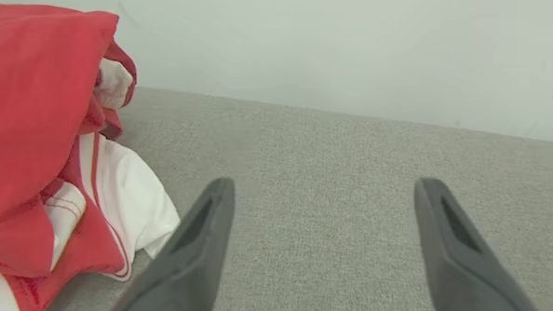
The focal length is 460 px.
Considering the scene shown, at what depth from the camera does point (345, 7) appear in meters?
0.534

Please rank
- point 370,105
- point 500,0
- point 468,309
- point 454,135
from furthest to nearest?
point 370,105 → point 500,0 → point 454,135 → point 468,309

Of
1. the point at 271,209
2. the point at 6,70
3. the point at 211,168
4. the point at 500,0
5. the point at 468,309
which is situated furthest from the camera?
the point at 500,0

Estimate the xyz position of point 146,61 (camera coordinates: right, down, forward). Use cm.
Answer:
(-16.7, -12.1, 60.5)

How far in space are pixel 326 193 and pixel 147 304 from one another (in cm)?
24.6

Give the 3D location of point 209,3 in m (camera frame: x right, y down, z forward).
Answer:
(-0.080, -0.183, 0.553)

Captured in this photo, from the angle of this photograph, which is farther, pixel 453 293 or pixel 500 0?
pixel 500 0

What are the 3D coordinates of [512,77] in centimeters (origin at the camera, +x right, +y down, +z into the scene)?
(29.9, -9.8, 55.2)

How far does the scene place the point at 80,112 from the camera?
8.89 inches

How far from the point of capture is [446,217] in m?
0.089

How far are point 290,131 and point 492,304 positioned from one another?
1.044 feet

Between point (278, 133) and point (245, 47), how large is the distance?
23.2 centimetres

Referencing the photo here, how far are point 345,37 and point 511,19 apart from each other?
198mm

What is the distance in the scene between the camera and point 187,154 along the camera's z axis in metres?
0.347

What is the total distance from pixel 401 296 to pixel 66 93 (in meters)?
0.199

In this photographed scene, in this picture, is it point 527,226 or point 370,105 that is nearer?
point 527,226

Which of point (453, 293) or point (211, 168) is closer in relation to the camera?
point (453, 293)

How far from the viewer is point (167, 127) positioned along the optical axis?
382 millimetres

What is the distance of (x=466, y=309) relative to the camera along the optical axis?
76 millimetres

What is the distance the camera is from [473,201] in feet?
1.036

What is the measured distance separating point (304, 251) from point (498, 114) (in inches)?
16.96

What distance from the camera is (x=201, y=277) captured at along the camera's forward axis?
84 millimetres

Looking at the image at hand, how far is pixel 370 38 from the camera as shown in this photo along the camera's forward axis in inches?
21.64
